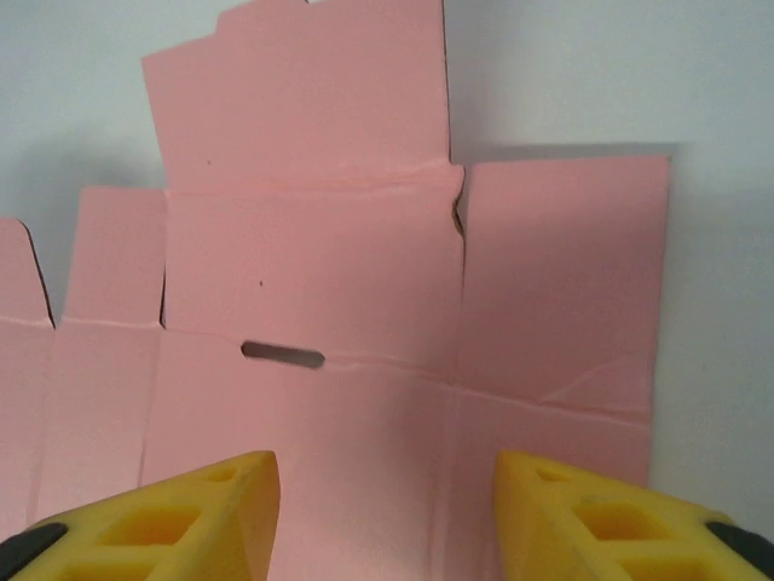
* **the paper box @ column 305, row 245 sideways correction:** left 25 mm
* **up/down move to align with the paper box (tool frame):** up 26 mm
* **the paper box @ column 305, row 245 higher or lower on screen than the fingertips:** higher
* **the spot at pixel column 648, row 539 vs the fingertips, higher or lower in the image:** lower
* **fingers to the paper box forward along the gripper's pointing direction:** 58 mm
